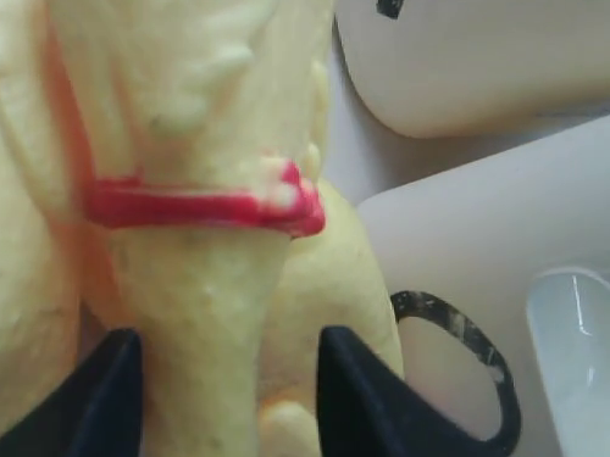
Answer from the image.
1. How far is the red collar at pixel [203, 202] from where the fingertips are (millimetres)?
Close to 39 millimetres.
